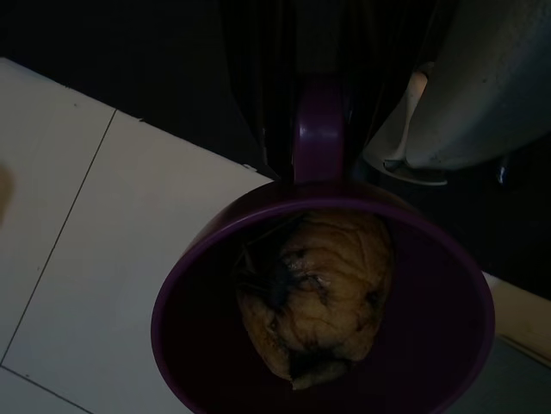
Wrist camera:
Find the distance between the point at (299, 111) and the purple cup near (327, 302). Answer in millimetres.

57 millimeters.

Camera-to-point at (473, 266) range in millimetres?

104 millimeters.

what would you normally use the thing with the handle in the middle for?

holding drinks

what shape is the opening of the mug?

it's a round opening that looks oval from this angle.

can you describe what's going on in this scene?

it's a dim view looking down into a purple mug with a wrinkled, yellowish-brown lump with dark patches inside. there's a pale tiled surface on the left, and a greyish metallic-looking object sits at the upper right. dark gripper-like parts come in from the top near the mug's handle.

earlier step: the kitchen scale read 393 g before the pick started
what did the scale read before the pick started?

393 g

